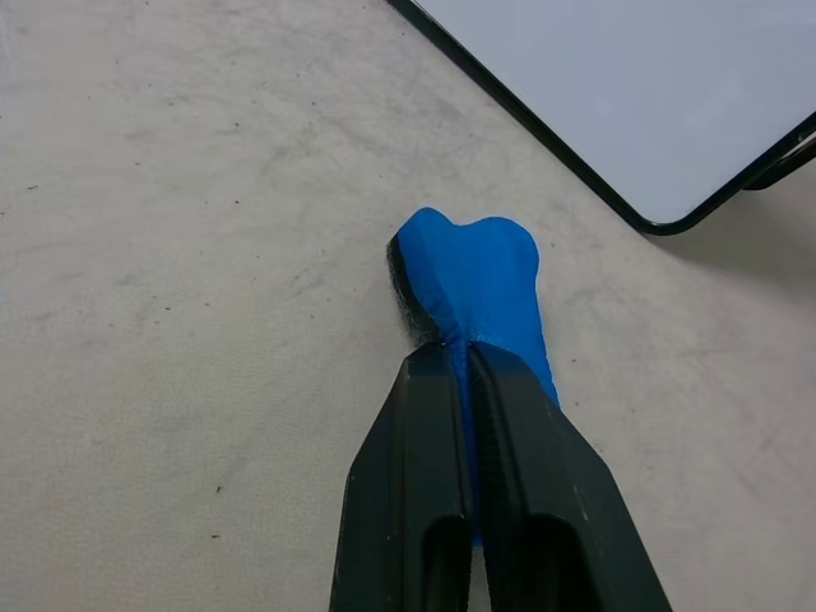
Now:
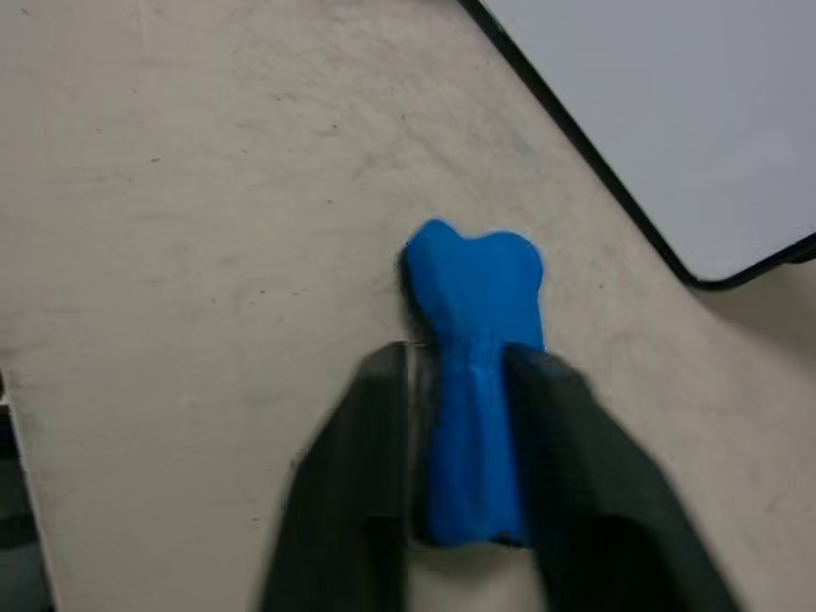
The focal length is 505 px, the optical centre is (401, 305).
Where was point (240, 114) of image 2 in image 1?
[127, 125]
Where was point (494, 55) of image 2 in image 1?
[408, 26]
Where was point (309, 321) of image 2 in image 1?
[225, 332]
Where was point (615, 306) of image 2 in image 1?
[570, 263]
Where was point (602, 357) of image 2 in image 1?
[563, 318]
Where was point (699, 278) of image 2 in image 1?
[654, 223]
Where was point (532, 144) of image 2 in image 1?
[460, 110]
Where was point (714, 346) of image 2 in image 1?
[684, 286]
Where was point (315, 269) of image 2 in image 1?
[227, 275]
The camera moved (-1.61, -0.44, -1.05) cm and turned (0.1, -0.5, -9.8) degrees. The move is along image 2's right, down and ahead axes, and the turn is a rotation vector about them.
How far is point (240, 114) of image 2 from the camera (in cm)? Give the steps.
Same point in image 1: (127, 125)
Lens distortion: small
With the camera's turn undone = (127, 125) rotated by (-0.1, 0.5, 9.8) degrees = (167, 83)
Disparity in x = 167 − 240 = -73 px
Pixels from centre = 167 − 401 = -234 px
Depth = (focal length × move right − pixels from centre × move ahead) ÷ disparity = (505 × (-1.61) − (-234) × (-1.05)) ÷ (-73) = (-813.05 − 245.7) ÷ (-73) = -1058.75 ÷ (-73) = 14.5 cm
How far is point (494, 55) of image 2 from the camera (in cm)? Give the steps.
Same point in image 1: (408, 26)
Lens distortion: small
With the camera's turn undone = (408, 26) rotated by (-0.1, 0.5, 9.8) degrees = (460, 33)
Disparity in x = 460 − 494 = -34 px
Pixels from centre = 460 − 401 = 59 px
Depth = (focal length × move right − pixels from centre × move ahead) ÷ disparity = (505 × (-1.61) − 59 × (-1.05)) ÷ (-34) = (-813.05 − (-61.95)) ÷ (-34) = -751.1 ÷ (-34) = 22.1 cm
